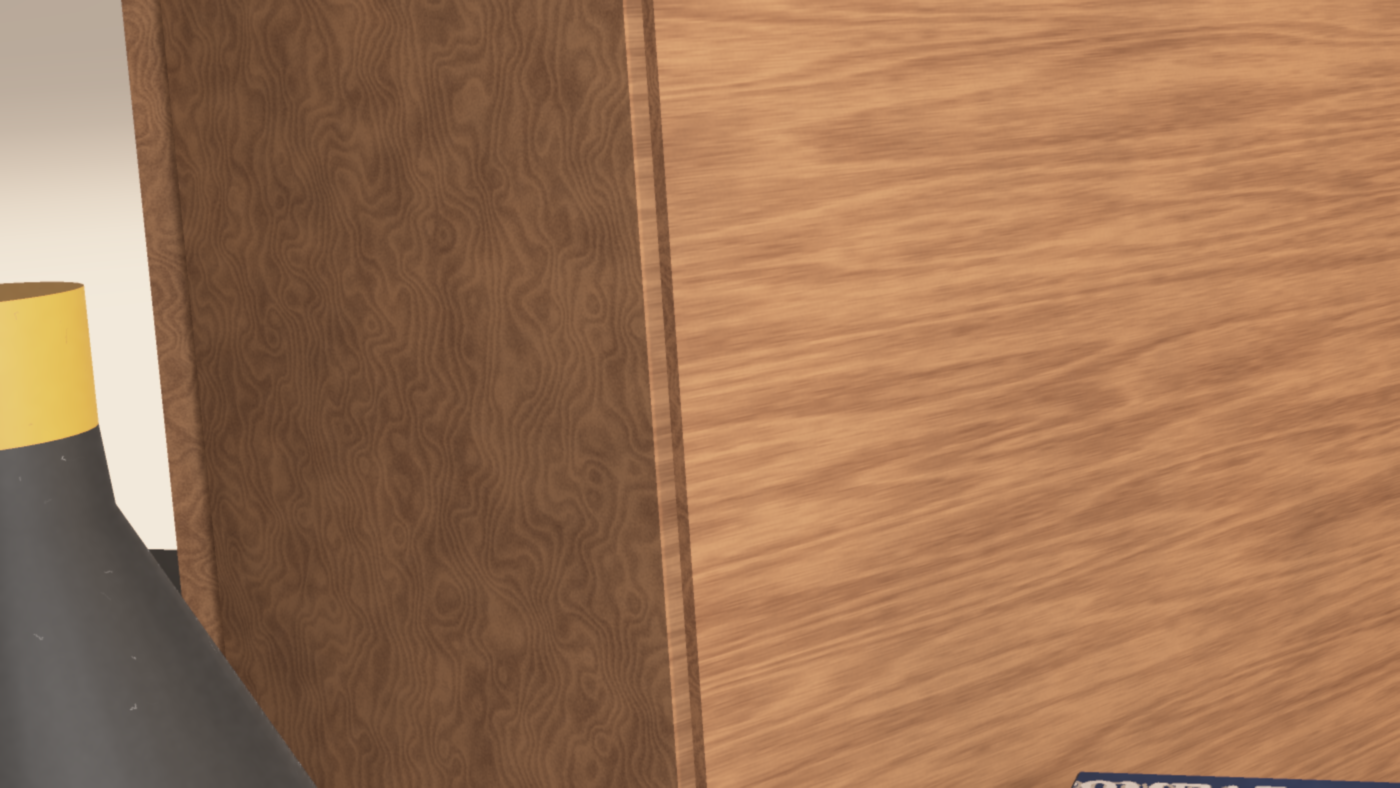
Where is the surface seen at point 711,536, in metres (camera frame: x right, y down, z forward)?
(0.002, 0.029, 0.462)

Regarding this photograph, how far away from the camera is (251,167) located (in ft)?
1.805

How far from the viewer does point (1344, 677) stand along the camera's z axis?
24.89 inches

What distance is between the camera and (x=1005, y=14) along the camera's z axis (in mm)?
515

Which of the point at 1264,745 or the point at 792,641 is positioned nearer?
the point at 792,641

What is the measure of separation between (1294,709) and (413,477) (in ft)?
0.842

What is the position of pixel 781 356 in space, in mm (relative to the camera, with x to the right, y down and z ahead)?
(17, -8, 473)

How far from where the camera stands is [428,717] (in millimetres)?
529

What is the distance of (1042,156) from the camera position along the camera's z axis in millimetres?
527

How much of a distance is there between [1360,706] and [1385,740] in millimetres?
18

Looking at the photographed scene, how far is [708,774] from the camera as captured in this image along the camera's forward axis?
1.529 ft

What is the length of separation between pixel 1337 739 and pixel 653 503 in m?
0.267

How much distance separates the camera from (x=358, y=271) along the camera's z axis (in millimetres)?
523

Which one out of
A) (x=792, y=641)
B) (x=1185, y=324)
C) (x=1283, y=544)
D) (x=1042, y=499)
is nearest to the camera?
(x=792, y=641)

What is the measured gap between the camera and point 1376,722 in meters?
0.645

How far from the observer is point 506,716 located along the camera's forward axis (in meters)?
0.506

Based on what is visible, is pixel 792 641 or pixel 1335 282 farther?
pixel 1335 282

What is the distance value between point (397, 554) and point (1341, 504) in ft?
0.877

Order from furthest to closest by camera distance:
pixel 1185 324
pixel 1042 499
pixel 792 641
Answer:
pixel 1185 324 > pixel 1042 499 > pixel 792 641

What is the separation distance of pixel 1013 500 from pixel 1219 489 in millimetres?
84

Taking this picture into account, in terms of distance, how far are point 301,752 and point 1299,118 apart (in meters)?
0.309

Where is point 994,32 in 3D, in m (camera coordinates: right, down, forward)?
(0.067, -0.082, 0.513)

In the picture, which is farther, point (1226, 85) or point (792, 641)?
point (1226, 85)
